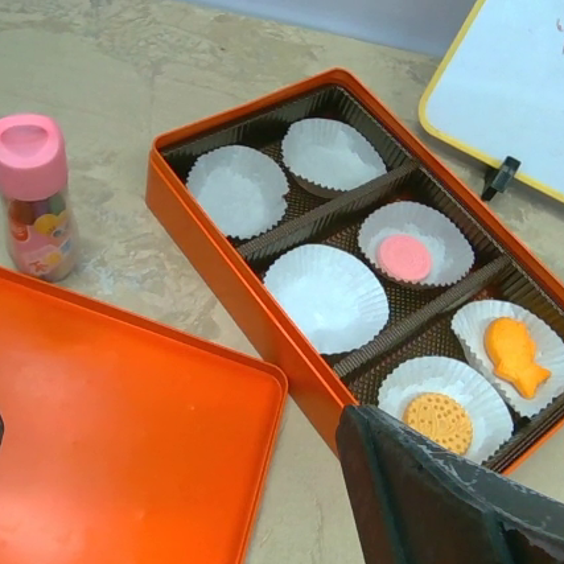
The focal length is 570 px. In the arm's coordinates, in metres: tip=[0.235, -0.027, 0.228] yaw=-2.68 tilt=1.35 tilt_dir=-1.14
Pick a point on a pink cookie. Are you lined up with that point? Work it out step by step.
Pink cookie: pixel (403, 256)
Going straight down, the gripper lands at: (147, 541)
Offset right in the picture ≈ 0.188 m
Offset up in the picture ≈ 0.212 m
Picture right, in the arm's axes = (cos(yaw), sin(yaw)) = (cos(-2.68), sin(-2.68)) = (-0.895, -0.445)
Picture up, in the arm's axes = (-sin(yaw), cos(yaw)) = (0.445, -0.895)
Move = offset right × picture right + offset up × picture up = 0.188 × (-0.895, -0.445) + 0.212 × (0.445, -0.895) = (-0.074, -0.273) m
Target = tip + move = (0.235, -0.027) + (-0.074, -0.273) = (0.161, -0.300) m
Length of the move = √((-0.074)² + (-0.273)²) = 0.283 m
Lined up (within 0.02 m)? 0.283 ≥ 0.02, so no
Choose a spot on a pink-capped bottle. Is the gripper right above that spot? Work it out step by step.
Pink-capped bottle: pixel (31, 197)
Going straight down, the gripper lands at: (147, 541)
Offset right in the picture ≈ -0.080 m
Offset up in the picture ≈ 0.169 m
Picture right, in the arm's axes = (cos(yaw), sin(yaw)) = (cos(-2.68), sin(-2.68)) = (-0.895, -0.445)
Picture up, in the arm's axes = (-sin(yaw), cos(yaw)) = (0.445, -0.895)
Move = offset right × picture right + offset up × picture up = -0.080 × (-0.895, -0.445) + 0.169 × (0.445, -0.895) = (0.147, -0.116) m
Target = tip + move = (0.235, -0.027) + (0.147, -0.116) = (0.382, -0.143) m
Length of the move = √(0.147² + (-0.116)²) = 0.187 m
Lined up (within 0.02 m)? 0.187 ≥ 0.02, so no
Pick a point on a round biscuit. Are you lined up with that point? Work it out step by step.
Round biscuit: pixel (441, 422)
Going straight down, the gripper lands at: (147, 541)
Offset right in the picture ≈ 0.196 m
Offset up in the picture ≈ 0.079 m
Picture right, in the arm's axes = (cos(yaw), sin(yaw)) = (cos(-2.68), sin(-2.68)) = (-0.895, -0.445)
Picture up, in the arm's axes = (-sin(yaw), cos(yaw)) = (0.445, -0.895)
Move = offset right × picture right + offset up × picture up = 0.196 × (-0.895, -0.445) + 0.079 × (0.445, -0.895) = (-0.140, -0.158) m
Target = tip + move = (0.235, -0.027) + (-0.140, -0.158) = (0.095, -0.185) m
Length of the move = √((-0.140)² + (-0.158)²) = 0.211 m
Lined up (within 0.02 m)? 0.211 ≥ 0.02, so no
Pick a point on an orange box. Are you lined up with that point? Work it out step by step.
Orange box: pixel (226, 283)
Going straight down, the gripper lands at: (147, 541)
Offset right in the picture ≈ 0.044 m
Offset up in the picture ≈ 0.168 m
Picture right, in the arm's axes = (cos(yaw), sin(yaw)) = (cos(-2.68), sin(-2.68)) = (-0.895, -0.445)
Picture up, in the arm's axes = (-sin(yaw), cos(yaw)) = (0.445, -0.895)
Move = offset right × picture right + offset up × picture up = 0.044 × (-0.895, -0.445) + 0.168 × (0.445, -0.895) = (0.035, -0.170) m
Target = tip + move = (0.235, -0.027) + (0.035, -0.170) = (0.270, -0.197) m
Length of the move = √(0.035² + (-0.170)²) = 0.174 m
Lined up (within 0.02 m)? 0.174 ≥ 0.02, so no
